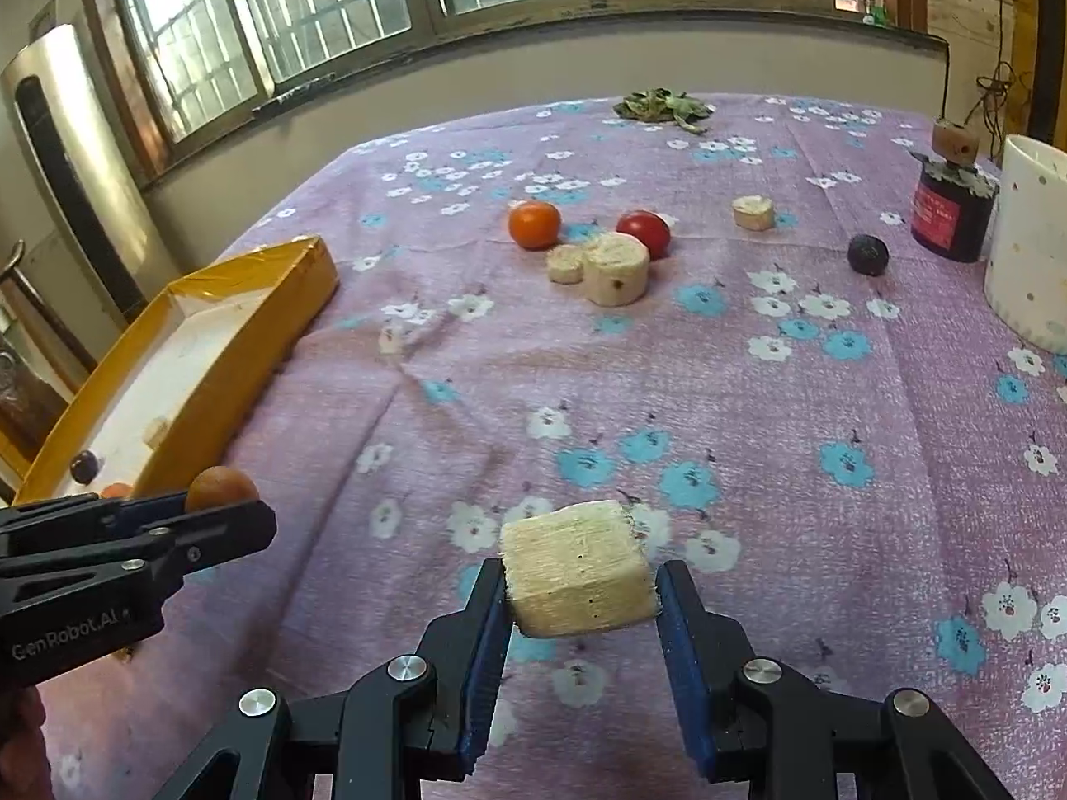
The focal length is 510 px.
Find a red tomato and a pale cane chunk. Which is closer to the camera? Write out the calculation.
Red tomato: at (649, 228), depth ≈ 27.3 cm
Pale cane chunk: at (575, 563), depth ≈ 11.1 cm
Compare the depths: 11.1 < 27.3
Answer: pale cane chunk
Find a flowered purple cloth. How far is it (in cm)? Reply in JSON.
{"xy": [910, 496], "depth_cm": 16.5}
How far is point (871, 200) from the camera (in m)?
0.32
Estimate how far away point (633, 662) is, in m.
0.15
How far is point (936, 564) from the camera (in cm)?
14.5
